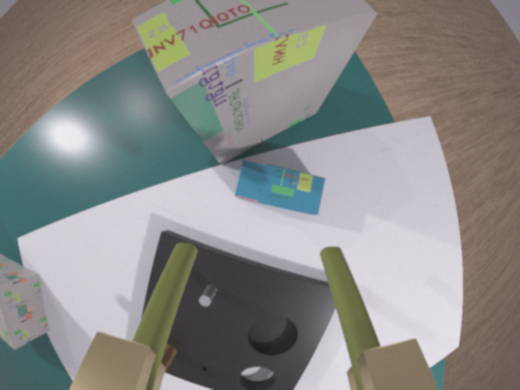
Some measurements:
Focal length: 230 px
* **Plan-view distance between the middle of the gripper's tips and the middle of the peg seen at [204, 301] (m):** 0.061
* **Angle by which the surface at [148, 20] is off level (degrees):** 0
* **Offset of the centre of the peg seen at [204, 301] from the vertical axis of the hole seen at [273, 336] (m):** 0.073
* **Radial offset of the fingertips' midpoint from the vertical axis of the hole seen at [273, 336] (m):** 0.095
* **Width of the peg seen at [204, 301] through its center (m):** 0.009
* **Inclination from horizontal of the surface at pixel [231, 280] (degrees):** 0
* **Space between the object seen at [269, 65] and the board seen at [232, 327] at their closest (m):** 0.074
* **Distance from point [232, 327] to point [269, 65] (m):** 0.202
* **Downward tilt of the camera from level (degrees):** 86
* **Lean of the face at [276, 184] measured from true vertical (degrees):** 90
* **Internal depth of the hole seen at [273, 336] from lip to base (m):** 0.012
